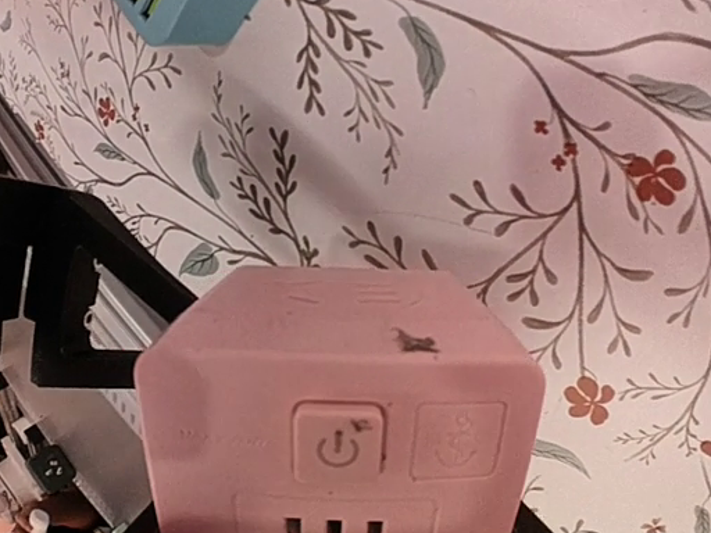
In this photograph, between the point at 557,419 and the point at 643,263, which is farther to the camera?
the point at 557,419

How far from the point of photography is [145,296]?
0.415 feet

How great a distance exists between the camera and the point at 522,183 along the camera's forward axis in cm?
12.5

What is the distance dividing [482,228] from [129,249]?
10.4 cm

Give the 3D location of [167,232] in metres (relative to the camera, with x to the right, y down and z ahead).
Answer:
(-0.090, -0.016, 0.215)

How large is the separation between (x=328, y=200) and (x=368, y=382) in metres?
0.107

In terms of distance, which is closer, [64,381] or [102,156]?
[64,381]

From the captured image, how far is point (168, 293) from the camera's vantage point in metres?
0.126

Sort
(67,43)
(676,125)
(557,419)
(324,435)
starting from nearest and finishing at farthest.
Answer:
(324,435), (676,125), (557,419), (67,43)

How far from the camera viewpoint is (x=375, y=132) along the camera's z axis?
142mm

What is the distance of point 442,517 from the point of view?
0.214 ft

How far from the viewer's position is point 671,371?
0.120 metres

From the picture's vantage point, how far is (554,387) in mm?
143

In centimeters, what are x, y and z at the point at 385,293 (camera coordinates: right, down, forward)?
(0.6, 0.5, 9.4)

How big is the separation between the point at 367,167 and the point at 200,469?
108 millimetres

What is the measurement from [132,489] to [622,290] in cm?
48.1

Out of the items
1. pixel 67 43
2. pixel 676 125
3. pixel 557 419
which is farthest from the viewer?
pixel 67 43

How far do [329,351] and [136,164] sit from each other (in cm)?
18.8

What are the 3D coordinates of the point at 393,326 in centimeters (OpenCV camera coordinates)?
(0.6, 0.9, 7.4)

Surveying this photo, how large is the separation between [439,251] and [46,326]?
5.12 inches

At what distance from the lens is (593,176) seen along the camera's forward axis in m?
0.114

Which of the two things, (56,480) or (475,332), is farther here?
(56,480)

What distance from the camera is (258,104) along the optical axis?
16.0 centimetres
